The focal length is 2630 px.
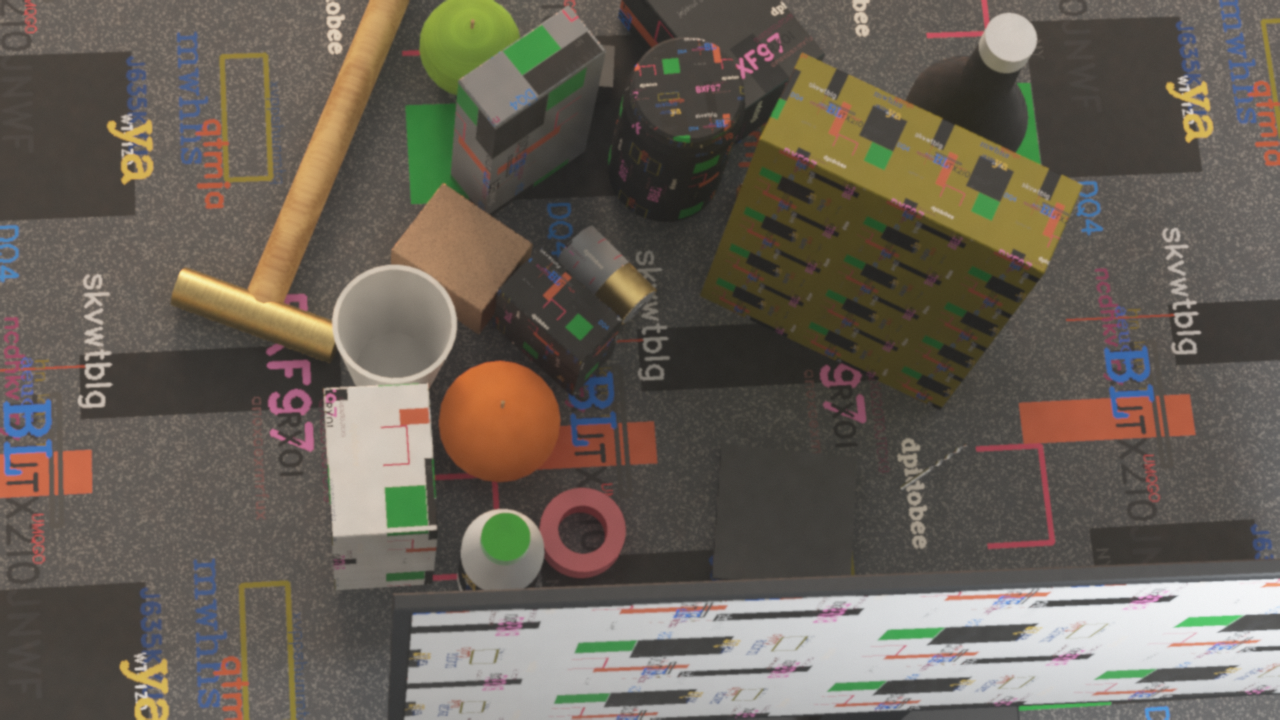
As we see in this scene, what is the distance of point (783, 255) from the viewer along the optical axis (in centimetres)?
163.1

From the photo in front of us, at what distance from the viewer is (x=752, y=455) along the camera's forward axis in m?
1.728

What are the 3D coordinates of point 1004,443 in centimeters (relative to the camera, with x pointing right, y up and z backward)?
(24.3, -5.6, -175.3)

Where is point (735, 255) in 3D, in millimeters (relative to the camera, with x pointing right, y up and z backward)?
(61, 66, -1666)

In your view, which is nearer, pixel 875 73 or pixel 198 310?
pixel 198 310

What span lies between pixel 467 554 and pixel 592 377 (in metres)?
0.185

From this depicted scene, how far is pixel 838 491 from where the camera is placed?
1.726 metres

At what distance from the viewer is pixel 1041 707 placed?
1703 mm

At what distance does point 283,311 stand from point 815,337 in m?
0.349

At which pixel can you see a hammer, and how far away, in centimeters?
(301, 209), 172.5 centimeters

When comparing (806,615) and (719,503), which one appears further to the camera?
(719,503)

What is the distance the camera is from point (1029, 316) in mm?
1781

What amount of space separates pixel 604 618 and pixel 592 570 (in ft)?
1.490

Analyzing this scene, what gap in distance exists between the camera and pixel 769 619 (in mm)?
1254

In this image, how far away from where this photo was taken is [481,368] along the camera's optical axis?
5.484 ft

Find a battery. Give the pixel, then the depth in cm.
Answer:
(606,273), 172.6 cm

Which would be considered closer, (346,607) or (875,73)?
(346,607)

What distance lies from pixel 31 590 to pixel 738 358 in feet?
1.583

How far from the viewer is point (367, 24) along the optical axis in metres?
1.769
